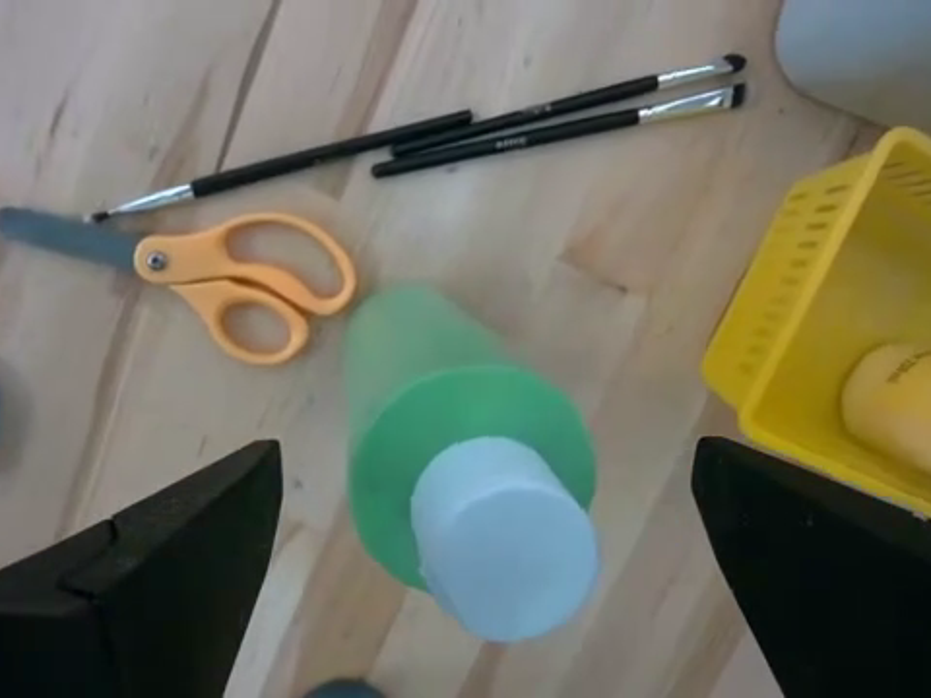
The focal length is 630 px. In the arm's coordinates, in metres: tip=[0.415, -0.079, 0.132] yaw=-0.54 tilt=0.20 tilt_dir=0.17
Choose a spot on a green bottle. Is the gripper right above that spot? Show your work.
Green bottle: pixel (456, 475)
Where the gripper would land: (490, 464)
Offset right in the image ≈ -0.007 m
Offset up in the image ≈ 0.003 m
Image right, in the arm's axes = (cos(yaw), sin(yaw)) = (cos(-0.54), sin(-0.54)) = (0.858, -0.514)
Image up, in the arm's axes = (-sin(yaw), cos(yaw)) = (0.514, 0.858)
Move = offset right × image right + offset up × image up = -0.007 × (0.858, -0.514) + 0.003 × (0.514, 0.858) = (-0.004, 0.006) m
Target = tip + move = (0.415, -0.079) + (-0.004, 0.006) = (0.411, -0.073) m
Distance to move = √((-0.004)² + 0.006²) = 0.007 m
Lined up (within 0.02 m)? 0.007 < 0.02, so yes
